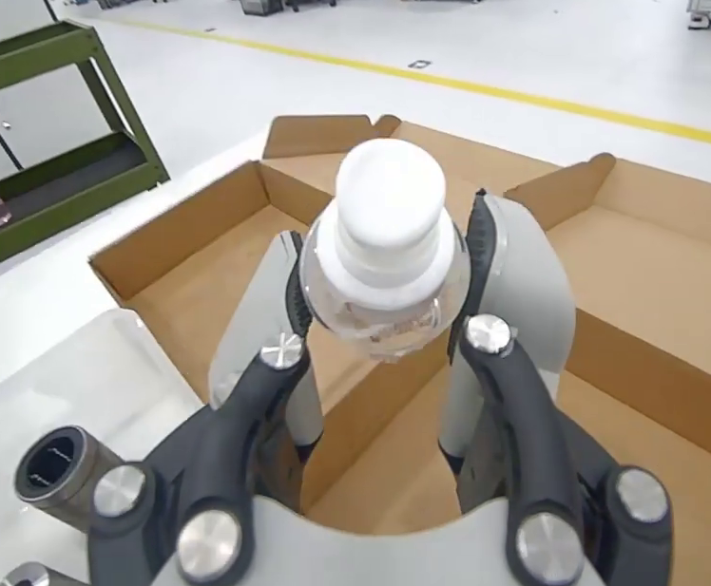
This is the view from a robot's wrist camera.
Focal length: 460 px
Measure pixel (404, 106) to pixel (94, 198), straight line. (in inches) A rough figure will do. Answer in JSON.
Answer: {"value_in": 54}
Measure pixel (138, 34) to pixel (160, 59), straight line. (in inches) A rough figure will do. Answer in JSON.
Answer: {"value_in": 45}
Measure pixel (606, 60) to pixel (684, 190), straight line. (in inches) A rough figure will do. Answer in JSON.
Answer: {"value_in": 78}
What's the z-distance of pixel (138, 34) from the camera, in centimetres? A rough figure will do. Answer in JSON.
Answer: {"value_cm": 410}
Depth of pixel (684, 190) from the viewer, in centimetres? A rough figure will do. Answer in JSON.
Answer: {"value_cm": 40}
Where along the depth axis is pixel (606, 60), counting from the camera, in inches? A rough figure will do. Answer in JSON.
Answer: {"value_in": 74}
